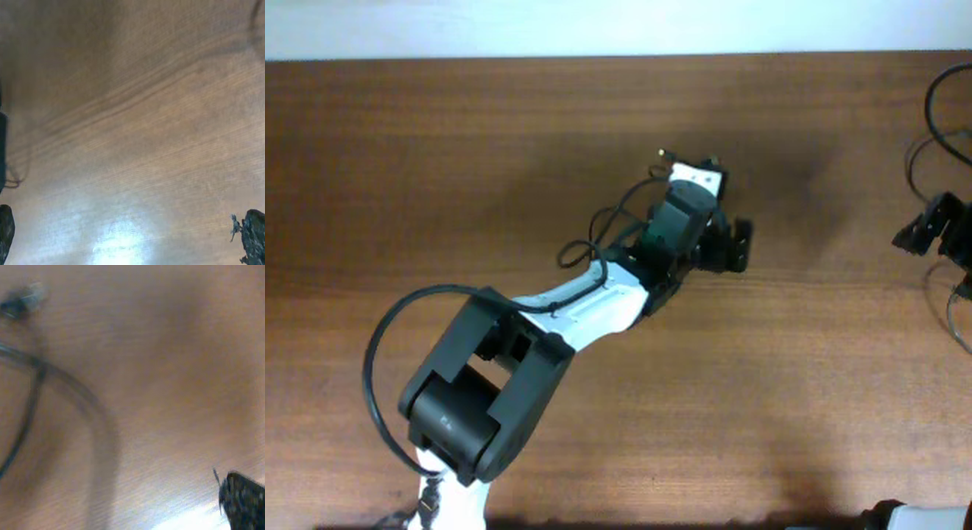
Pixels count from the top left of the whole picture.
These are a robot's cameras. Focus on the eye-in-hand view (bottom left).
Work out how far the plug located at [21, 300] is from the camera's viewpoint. 0.179 m
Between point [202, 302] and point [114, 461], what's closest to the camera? point [114, 461]
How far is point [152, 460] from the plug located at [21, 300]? 0.157 m
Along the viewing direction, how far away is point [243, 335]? 0.275 m
